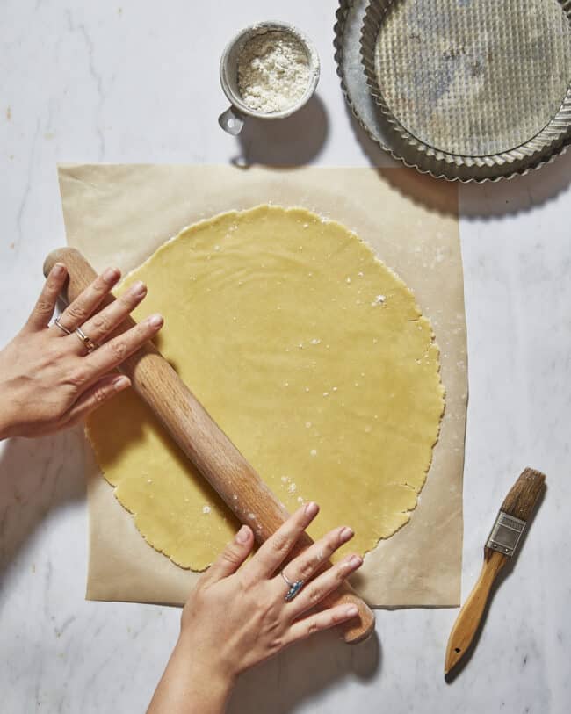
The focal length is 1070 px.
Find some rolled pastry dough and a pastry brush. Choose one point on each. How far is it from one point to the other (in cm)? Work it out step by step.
Rolled pastry dough: pixel (280, 382), depth ≈ 95.9 cm
Pastry brush: pixel (495, 559), depth ≈ 95.6 cm
Gap in the image plane ≈ 25.0 cm
Depth gap = 95.9 - 95.6 = 0.3 cm
Distance = √(gap in the image plane² + depth gap²) = √(25.0² + 0.3²) = 25.0 cm
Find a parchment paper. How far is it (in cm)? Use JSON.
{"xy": [400, 242], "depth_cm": 97.3}
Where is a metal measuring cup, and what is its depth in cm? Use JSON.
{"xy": [231, 76], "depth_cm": 94.6}
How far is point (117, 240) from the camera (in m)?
0.976
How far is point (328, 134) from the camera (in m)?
0.987
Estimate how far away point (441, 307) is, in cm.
97.2
